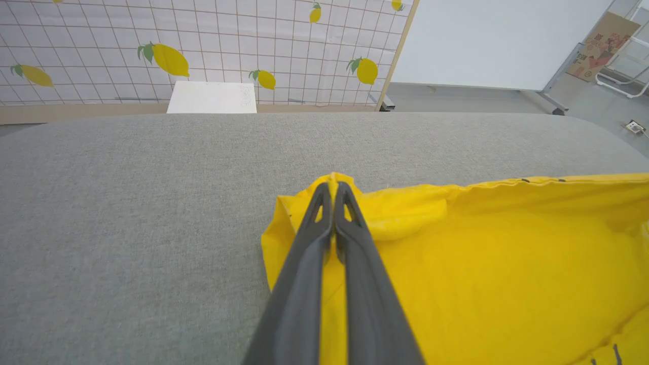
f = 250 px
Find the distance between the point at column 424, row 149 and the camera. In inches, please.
The point at column 424, row 149 sits about 12.5 inches away.
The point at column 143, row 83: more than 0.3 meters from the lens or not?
yes
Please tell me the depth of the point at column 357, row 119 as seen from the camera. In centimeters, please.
35.7 centimeters or so.
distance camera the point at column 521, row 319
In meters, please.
It's roughly 0.184 meters from the lens.
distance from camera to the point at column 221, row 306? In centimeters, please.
The point at column 221, row 306 sits about 16.2 centimeters away.
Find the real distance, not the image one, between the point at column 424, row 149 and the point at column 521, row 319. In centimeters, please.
That's roughly 19.8 centimeters.
